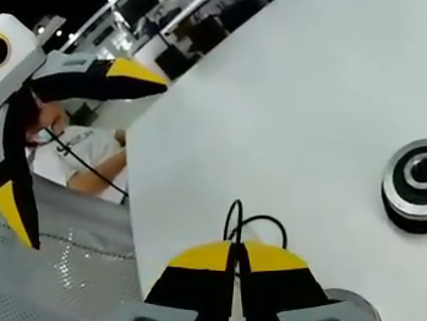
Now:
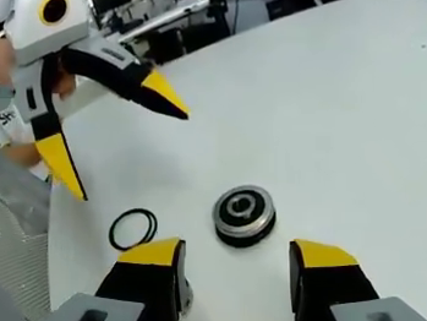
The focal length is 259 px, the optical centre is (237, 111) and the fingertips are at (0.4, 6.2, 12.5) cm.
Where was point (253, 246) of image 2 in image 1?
out of view
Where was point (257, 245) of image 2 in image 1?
out of view
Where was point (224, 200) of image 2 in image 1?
[397, 164]
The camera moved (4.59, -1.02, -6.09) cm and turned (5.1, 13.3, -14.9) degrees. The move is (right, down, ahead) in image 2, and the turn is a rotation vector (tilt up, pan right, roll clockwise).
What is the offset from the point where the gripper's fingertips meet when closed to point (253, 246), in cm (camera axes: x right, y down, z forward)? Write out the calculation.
Match in image 1: out of view, so can't triangulate
Depth by eye ≈ 15.4 cm
Right of the camera ≈ 1.1 cm
Down from the camera ≈ 8.9 cm
From the fingertips = (right, down, depth) - fingertips = (1.1, 8.9, 15.4) - (0.4, 6.2, 12.5) = (0.7, 2.7, 2.9) cm
Between the fingers? no
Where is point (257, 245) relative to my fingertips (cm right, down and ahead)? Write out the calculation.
Match in image 1: out of view, so can't triangulate
Depth by eye ≈ 15.5 cm
Right of the camera ≈ 1.3 cm
Down from the camera ≈ 8.8 cm
From the fingertips = (right, down, depth) - fingertips = (1.3, 8.8, 15.5) - (0.4, 6.2, 12.5) = (0.9, 2.6, 3.0) cm
Between the fingers? no
